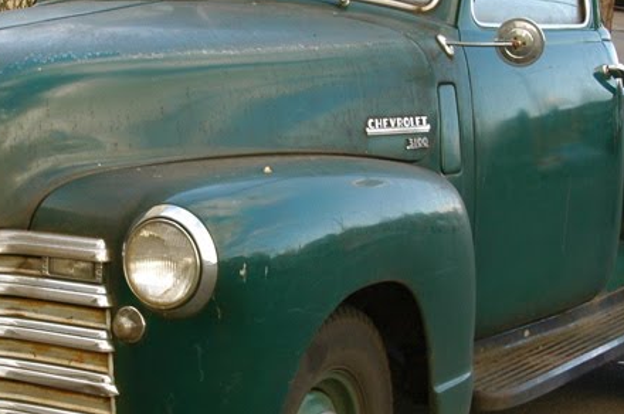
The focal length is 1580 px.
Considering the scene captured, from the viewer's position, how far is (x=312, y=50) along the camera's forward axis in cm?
439

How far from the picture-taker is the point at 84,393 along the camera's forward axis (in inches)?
139

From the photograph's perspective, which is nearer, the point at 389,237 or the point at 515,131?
the point at 389,237

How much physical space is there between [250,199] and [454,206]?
848 millimetres

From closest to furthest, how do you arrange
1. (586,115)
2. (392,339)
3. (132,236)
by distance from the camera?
1. (132,236)
2. (392,339)
3. (586,115)

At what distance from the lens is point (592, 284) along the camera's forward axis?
5.65 m

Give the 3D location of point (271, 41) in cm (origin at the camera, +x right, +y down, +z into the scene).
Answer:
(-11, -45, 433)

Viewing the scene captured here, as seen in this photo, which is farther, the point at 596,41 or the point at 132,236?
the point at 596,41

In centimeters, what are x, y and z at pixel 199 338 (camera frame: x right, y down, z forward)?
(-25, 29, 351)

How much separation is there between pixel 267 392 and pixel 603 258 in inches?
93.4

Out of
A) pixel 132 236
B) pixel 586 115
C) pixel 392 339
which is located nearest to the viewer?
pixel 132 236

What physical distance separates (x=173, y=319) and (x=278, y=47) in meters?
1.08

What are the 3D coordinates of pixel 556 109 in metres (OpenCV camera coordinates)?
(0.80, -0.32, 5.29)

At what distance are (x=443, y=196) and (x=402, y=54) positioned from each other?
0.55 m

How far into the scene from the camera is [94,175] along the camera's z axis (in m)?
3.74

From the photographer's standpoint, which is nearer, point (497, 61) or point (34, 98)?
point (34, 98)

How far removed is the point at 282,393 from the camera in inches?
144

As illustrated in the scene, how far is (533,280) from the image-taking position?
17.1 ft

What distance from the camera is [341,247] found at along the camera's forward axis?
12.5 ft

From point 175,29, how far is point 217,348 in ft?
3.66

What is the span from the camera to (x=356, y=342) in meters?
4.03

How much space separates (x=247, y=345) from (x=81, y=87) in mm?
783

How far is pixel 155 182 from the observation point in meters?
3.69
